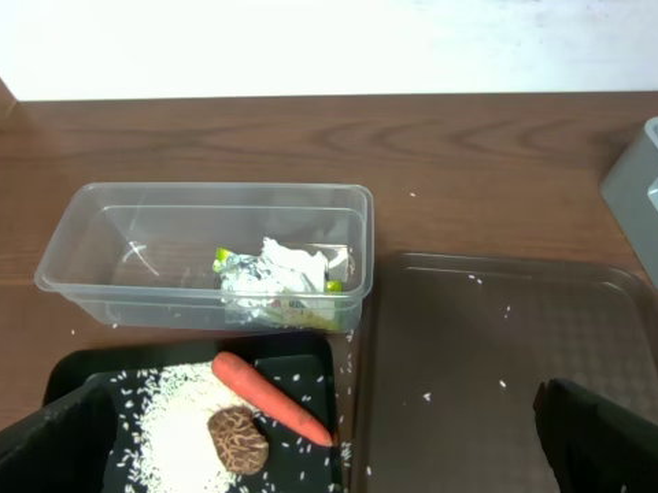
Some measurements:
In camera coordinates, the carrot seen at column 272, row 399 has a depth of 0.41 m.
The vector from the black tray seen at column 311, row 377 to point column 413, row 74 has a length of 0.47 m.
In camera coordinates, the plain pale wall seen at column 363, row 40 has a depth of 0.63 m.
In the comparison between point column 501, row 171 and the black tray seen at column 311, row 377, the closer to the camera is the black tray seen at column 311, row 377.
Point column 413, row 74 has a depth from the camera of 0.66 m.
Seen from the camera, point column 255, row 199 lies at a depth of 0.48 m.
